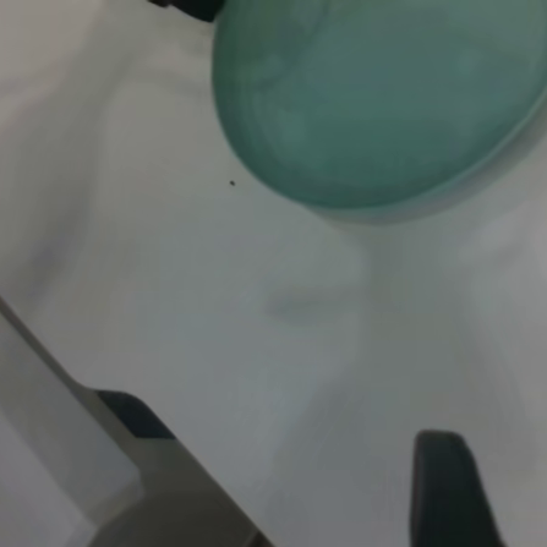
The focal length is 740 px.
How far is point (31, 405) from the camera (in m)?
0.965
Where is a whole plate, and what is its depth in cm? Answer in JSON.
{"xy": [397, 98], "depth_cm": 38.1}
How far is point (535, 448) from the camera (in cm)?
31.9
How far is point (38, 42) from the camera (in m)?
0.551
